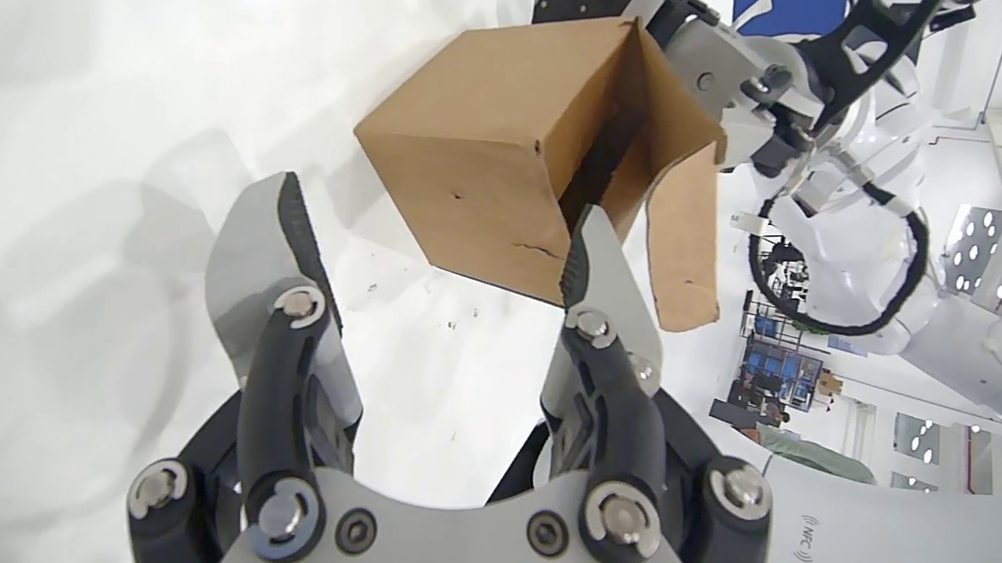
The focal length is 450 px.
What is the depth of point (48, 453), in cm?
11.3
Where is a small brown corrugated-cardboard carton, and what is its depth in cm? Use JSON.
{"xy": [509, 133], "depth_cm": 13.4}
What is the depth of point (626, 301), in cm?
9.8
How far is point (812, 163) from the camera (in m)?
0.258
